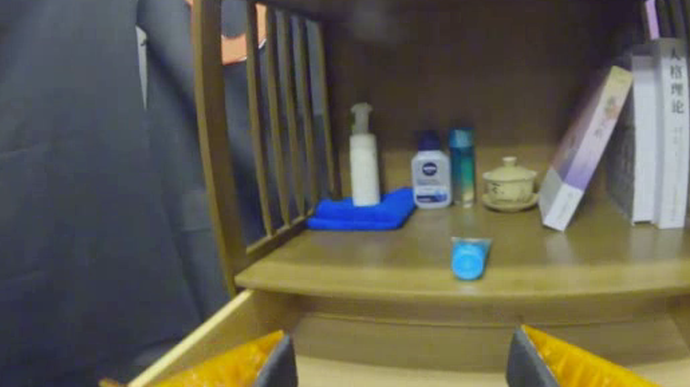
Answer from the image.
- Which one is closer up, the countertop at [584, 257] or the point at [146, 189]?
- The countertop at [584, 257] is closest.
- What is the depth value of the point at [625, 287]? [meters] A rough figure will do.
- 0.32 m from the camera.
- what depth is the point at [481, 198] at
[meters] A rough figure will do.
- The point at [481, 198] sits about 0.67 m away.
- Please tell me the depth of the point at [369, 269] as seen from the camera. [meters] A rough figure will do.
- I'd say 0.46 m.
- Work out how much farther the point at [232, 101] lies from the camera than the point at [588, 172] does. [meters] A rough figure will do.
- That's about 0.68 m.
